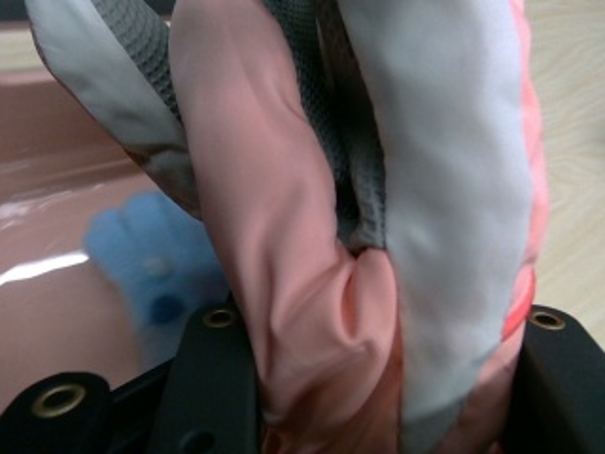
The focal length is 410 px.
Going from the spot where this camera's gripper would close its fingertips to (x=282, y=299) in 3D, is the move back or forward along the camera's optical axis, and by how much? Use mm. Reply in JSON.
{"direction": "back", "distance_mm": 49}

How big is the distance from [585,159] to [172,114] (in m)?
0.423

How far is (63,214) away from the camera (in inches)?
7.85

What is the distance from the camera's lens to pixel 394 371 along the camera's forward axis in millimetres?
63

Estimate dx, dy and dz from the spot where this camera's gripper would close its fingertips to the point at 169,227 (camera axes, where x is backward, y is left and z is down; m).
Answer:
(-0.099, 0.083, -0.007)

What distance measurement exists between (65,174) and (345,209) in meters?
0.182

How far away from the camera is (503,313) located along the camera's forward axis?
2.39 inches

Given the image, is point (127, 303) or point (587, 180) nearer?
point (127, 303)

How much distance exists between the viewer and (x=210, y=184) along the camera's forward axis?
65mm

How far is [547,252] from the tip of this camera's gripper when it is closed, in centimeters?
26.2

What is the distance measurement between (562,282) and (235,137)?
0.323 metres

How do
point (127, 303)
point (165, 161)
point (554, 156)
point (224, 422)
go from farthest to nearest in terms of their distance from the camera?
point (554, 156), point (127, 303), point (165, 161), point (224, 422)

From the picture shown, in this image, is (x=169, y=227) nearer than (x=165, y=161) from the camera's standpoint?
No

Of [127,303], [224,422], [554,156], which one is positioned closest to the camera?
[224,422]

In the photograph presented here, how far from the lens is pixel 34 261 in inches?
7.44

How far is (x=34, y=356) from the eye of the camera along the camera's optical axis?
0.177m

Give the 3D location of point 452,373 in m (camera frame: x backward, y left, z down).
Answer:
(-0.061, -0.023, 0.022)

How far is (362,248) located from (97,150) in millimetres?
186

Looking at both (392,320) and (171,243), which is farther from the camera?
(171,243)

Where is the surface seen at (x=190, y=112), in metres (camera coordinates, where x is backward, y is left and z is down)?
(-0.064, 0.017, -0.018)

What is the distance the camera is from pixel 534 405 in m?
0.061

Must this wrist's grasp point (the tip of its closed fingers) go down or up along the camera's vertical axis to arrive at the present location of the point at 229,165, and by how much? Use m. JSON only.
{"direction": "up", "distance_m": 0.017}

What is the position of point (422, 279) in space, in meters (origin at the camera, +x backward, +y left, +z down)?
(-0.060, -0.018, 0.008)

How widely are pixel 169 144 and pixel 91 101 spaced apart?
14 mm

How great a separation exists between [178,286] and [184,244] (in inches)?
0.85

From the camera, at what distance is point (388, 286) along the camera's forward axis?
0.061m

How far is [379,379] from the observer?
0.204ft
